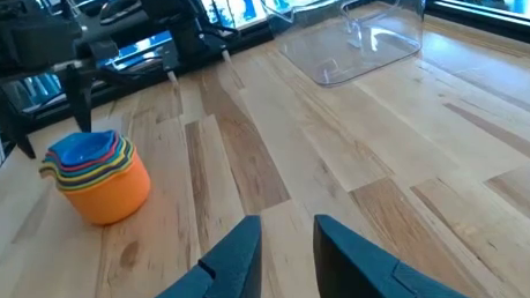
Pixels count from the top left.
> The basket at x=364, y=27 is the target. How far do I shift sideways and vertically to align? Round it. Answer in a sentence.
Lining the jaws up with the basket at x=364, y=27 requires a translation of 12 cm to the right and 6 cm up.
> What forward advance puts the fingertips level with the basket at x=364, y=27? Round it. Answer in a sentence.
Along the gripper's pointing direction, the basket at x=364, y=27 lies ahead of the fingertips by 39 cm.
